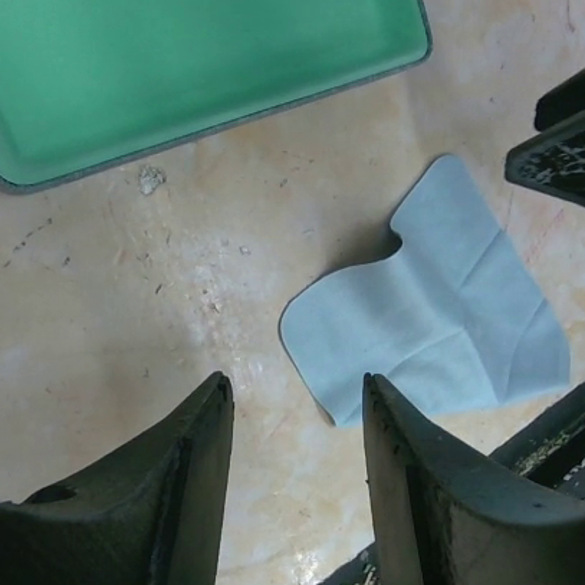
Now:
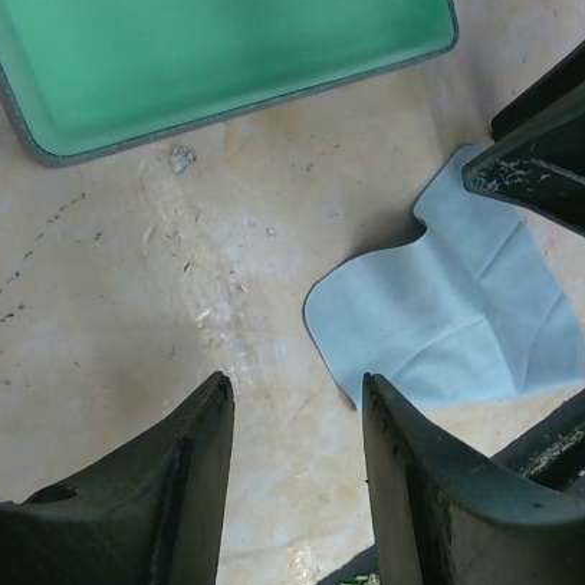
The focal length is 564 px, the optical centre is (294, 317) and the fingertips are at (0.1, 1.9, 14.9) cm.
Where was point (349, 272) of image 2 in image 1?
[325, 288]
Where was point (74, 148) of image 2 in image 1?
[38, 176]
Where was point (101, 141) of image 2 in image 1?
[67, 168]
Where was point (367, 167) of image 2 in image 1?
[342, 181]
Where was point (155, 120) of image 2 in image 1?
[123, 144]
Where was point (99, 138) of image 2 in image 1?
[65, 165]
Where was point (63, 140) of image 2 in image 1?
[27, 168]
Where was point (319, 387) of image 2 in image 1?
[297, 404]
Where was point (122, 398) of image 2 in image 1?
[95, 423]
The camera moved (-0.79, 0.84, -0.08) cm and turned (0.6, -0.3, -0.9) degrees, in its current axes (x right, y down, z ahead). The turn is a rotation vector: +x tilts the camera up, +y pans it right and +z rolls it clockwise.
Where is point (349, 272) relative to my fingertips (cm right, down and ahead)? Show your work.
Match in image 1: (325, 288)
Lens distortion: small
With the camera's turn undone = (325, 288) rotated by (-0.6, 0.3, 0.9) degrees = (328, 294)
Shift in y = 294 - 272 = 22 px
Pixels from centre = 294 - 317 = -23 px
Depth = (focal length × move down - pixels from centre × move ahead) / shift = (564 × 0.84 - (-23) × (-0.08)) / 22 = (473.76 - 1.84) / 22 = 471.92 / 22 = 21.5 cm
Right of the camera = (x - centre x) × depth / focal length = (349 - 294) × 21.5 / 564 = 2.1 cm
Down from the camera = (y - centre y) × depth / focal length = (272 - 317) × 21.5 / 564 = -1.7 cm
Offset = (right, down, depth) - fingertips = (2.1, -1.7, 21.5) - (0.1, 1.9, 14.9) = (2.0, -3.6, 6.6) cm
Between the fingers? no
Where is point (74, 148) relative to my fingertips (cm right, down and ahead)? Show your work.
Match in image 1: (38, 176)
Lens distortion: small
With the camera's turn undone = (38, 176) rotated by (-0.6, 0.3, 0.9) degrees = (44, 179)
Shift in y = 179 - 148 = 31 px
Pixels from centre = 179 - 317 = -138 px
Depth = (focal length × move down - pixels from centre × move ahead) / shift = (564 × 0.84 - (-138) × (-0.08)) / 31 = (473.76 - 11.04) / 31 = 462.72 / 31 = 14.9 cm
Right of the camera = (x - centre x) × depth / focal length = (74 - 294) × 14.9 / 564 = -5.8 cm
Down from the camera = (y - centre y) × depth / focal length = (148 - 317) × 14.9 / 564 = -4.5 cm
Offset = (right, down, depth) - fingertips = (-5.8, -4.5, 14.9) - (0.1, 1.9, 14.9) = (-5.9, -6.4, 0.0) cm
Between the fingers? no
